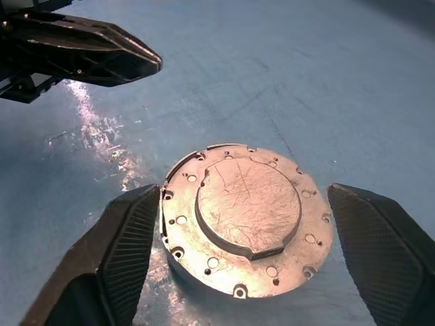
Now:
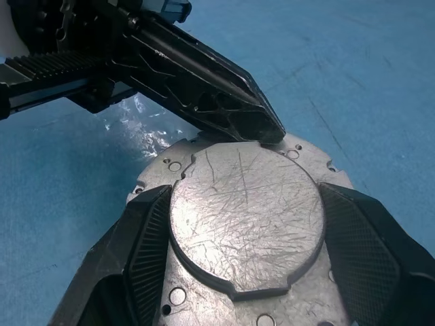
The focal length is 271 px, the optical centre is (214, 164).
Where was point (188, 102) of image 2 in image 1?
moved
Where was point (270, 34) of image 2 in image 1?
[236, 62]
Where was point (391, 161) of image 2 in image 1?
[327, 164]
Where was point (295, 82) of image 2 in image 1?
[258, 103]
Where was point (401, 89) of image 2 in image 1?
[334, 110]
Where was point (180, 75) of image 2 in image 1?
moved
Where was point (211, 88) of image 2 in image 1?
moved
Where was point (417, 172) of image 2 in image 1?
[344, 172]
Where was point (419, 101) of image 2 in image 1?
[346, 119]
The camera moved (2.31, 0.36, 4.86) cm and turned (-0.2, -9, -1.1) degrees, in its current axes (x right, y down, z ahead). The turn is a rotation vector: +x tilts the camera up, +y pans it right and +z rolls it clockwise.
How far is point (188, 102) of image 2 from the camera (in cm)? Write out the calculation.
In image 1: it moved, so can't triangulate
Depth: about 10.9 cm
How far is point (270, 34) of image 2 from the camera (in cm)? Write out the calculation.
In image 1: (236, 62)
Lens distortion: small
Corrected for the turn = (236, 62) rotated by (0.2, 9, 1.1) degrees = (282, 59)
Parallax in y = 59 - 34 = 25 px
Pixels from centre = 59 - 164 = -105 px
Depth = (focal length * move down - pixels from centre * move ahead) / parallax = (271 * 0.36 - (-105) * 4.86) / 25 = (97.56 - (-510.3)) / 25 = 607.86 / 25 = 24.3 cm
